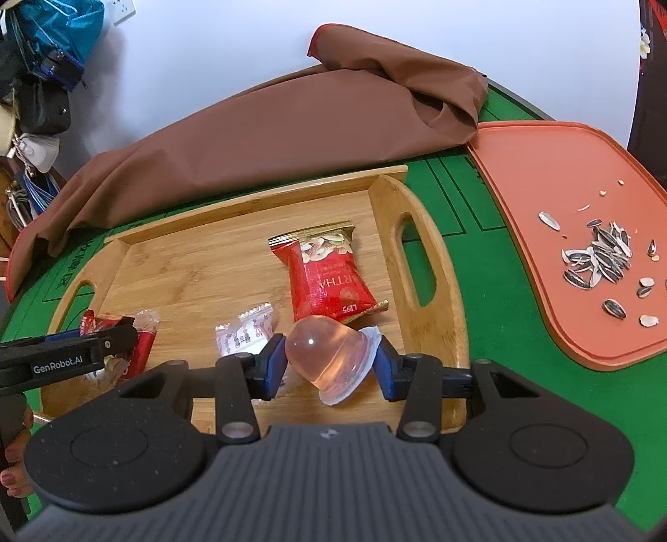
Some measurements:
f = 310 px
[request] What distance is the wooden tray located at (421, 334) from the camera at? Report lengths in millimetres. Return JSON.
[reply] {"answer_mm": 169}
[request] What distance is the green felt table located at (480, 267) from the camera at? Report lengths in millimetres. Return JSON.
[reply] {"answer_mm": 219}
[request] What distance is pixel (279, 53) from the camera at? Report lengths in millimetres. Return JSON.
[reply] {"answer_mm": 668}
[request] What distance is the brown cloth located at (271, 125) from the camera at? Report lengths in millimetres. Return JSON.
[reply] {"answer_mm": 368}
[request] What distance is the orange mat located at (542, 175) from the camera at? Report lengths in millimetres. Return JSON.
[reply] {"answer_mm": 272}
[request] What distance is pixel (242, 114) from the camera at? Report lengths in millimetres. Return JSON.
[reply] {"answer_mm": 381}
